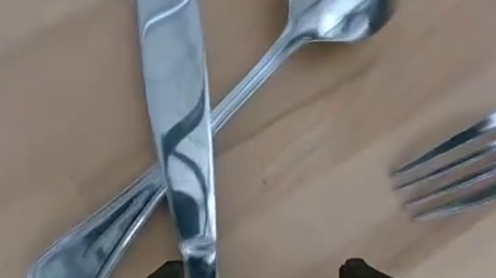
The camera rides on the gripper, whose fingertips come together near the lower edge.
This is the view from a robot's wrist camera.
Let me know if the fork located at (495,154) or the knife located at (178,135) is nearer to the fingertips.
knife
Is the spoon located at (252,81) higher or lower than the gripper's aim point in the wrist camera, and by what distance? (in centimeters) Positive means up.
+4.2
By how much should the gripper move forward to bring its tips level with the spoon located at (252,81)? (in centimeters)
5.9
